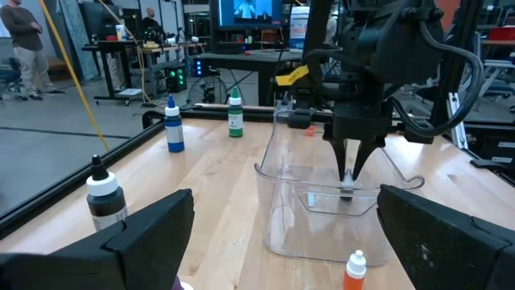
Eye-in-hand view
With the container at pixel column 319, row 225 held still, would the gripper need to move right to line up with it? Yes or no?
Yes
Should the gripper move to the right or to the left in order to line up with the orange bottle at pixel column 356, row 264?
right
